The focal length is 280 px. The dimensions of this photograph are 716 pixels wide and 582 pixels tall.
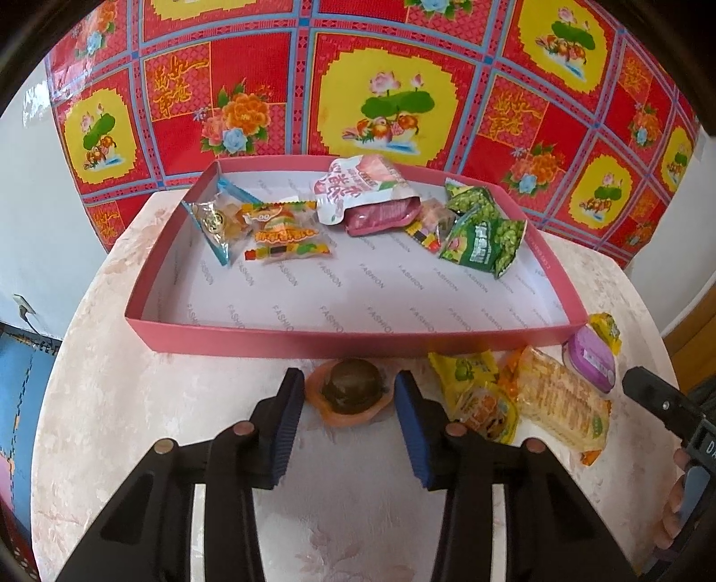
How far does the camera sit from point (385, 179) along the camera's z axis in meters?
0.189

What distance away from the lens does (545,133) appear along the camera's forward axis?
182mm

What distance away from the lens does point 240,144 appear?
206 millimetres

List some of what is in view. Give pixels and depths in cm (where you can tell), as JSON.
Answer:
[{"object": "orange wrapper", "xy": [351, 392], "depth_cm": 11.5}, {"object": "purple tin", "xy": [591, 358]}, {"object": "pink shallow box", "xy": [251, 334], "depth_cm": 11.2}, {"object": "pink pouch", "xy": [358, 188], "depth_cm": 18.6}, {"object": "red patterned wall sheet", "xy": [394, 89], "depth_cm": 17.3}]

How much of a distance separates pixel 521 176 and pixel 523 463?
286 mm

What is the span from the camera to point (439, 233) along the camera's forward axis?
0.195 metres

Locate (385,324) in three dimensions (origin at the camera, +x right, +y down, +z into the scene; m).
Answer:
(0.022, 0.012, 0.158)

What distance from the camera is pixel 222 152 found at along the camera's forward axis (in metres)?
0.210

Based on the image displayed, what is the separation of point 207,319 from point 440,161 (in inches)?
9.42

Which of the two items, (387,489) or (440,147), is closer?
(387,489)

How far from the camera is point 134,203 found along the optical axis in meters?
0.232

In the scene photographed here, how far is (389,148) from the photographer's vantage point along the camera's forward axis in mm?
220

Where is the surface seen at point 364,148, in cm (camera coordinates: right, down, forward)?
(1.5, -13.9, 22.0)

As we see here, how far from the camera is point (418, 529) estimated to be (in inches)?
3.60

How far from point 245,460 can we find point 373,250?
0.159 meters

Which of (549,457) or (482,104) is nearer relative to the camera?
(549,457)

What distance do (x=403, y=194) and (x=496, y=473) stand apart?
17.2 centimetres

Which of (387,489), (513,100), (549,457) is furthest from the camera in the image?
(513,100)
